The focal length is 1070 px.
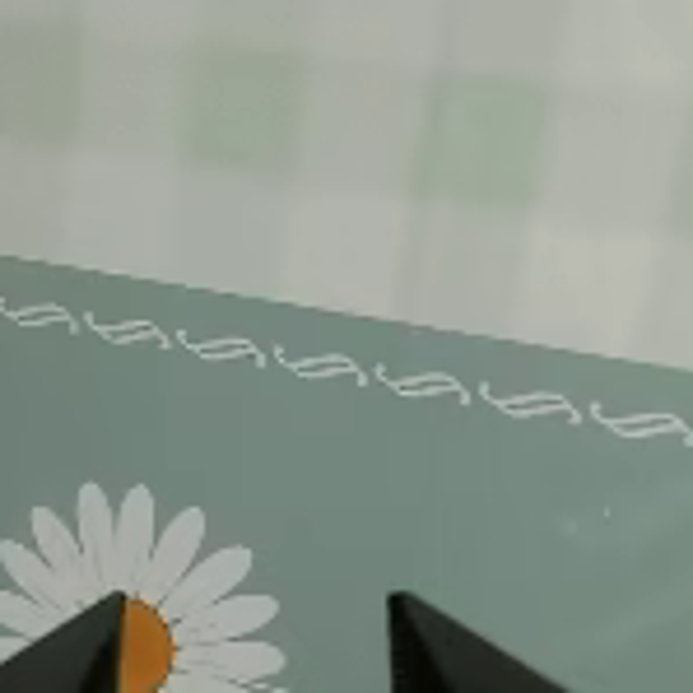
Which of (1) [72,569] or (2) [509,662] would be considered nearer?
(2) [509,662]

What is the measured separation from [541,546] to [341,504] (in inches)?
2.76

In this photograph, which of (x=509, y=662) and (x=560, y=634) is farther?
(x=560, y=634)

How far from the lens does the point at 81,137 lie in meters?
0.388

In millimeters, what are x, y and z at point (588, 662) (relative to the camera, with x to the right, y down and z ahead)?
(82, 108, 366)

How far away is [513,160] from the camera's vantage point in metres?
0.360

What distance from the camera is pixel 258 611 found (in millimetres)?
388

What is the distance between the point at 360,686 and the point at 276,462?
3.41 inches

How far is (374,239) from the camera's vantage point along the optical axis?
0.372 metres

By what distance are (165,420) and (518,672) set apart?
0.254m

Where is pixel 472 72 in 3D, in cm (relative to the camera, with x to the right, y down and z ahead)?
(4.0, -8.9, 35.9)

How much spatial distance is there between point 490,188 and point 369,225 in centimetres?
4.2

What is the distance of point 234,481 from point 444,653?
9.13 inches

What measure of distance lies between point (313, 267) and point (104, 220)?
0.265 ft

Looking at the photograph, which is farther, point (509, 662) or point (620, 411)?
point (620, 411)

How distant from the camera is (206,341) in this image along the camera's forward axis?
1.267ft

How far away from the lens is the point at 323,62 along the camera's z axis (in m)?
0.368

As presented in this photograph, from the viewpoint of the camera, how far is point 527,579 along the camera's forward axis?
36.9cm

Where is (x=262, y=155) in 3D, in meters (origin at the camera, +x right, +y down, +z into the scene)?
(-0.029, -0.066, 0.376)

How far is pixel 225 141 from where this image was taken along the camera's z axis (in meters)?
0.378

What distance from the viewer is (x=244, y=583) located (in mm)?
388
